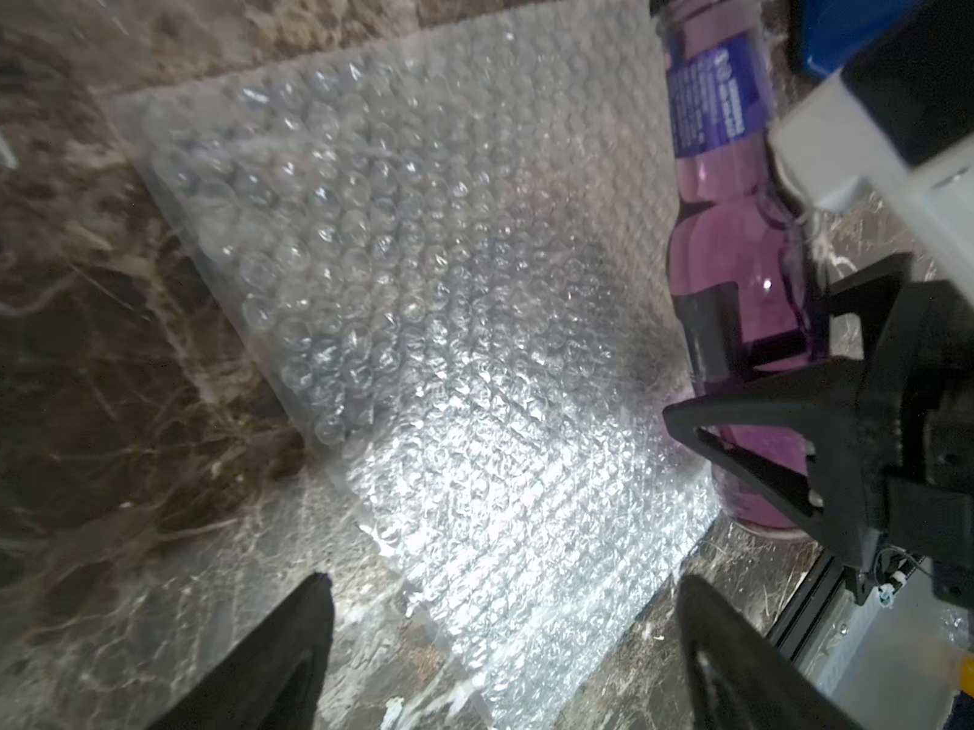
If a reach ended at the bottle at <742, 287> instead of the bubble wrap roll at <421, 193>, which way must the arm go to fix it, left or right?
left
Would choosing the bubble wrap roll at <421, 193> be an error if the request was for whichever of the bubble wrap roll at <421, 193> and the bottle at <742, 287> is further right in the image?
yes
